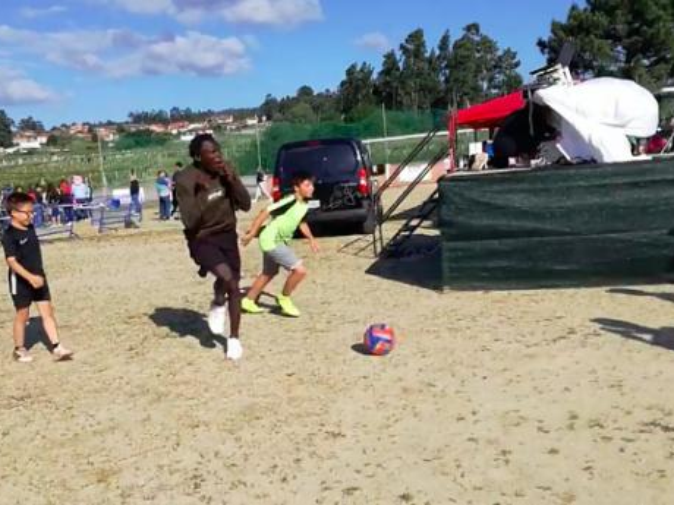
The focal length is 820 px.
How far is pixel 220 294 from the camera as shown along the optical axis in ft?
24.3

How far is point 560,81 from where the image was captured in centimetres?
1012

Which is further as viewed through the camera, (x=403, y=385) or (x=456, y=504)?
(x=403, y=385)

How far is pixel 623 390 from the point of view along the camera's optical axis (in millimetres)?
5518

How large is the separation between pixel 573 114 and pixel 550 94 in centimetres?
35

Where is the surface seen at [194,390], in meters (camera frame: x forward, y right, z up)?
(6.13, -1.08, -1.04)

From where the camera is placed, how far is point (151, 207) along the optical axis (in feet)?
106

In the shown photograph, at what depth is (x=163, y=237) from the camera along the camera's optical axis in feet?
59.5

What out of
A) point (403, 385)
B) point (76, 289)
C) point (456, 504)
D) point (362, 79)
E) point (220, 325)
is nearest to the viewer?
point (456, 504)

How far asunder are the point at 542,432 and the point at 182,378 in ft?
9.57

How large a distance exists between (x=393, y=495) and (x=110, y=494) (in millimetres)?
1541

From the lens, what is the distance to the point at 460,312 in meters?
8.08

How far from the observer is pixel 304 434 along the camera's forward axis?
512 cm

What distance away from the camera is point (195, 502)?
425cm

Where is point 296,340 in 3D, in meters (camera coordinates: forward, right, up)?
(7.45, -0.37, -0.80)

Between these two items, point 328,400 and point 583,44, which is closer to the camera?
point 328,400

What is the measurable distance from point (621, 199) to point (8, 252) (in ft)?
20.0

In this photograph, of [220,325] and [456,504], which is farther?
[220,325]

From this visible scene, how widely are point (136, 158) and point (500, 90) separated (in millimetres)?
41720

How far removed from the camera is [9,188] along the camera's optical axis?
38.3 metres

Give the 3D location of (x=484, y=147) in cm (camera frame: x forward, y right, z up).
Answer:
(2698, 483, 346)

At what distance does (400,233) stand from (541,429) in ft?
23.8

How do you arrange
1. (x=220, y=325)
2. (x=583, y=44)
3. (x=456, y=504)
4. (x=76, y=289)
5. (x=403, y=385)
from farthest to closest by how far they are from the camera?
(x=583, y=44)
(x=76, y=289)
(x=220, y=325)
(x=403, y=385)
(x=456, y=504)
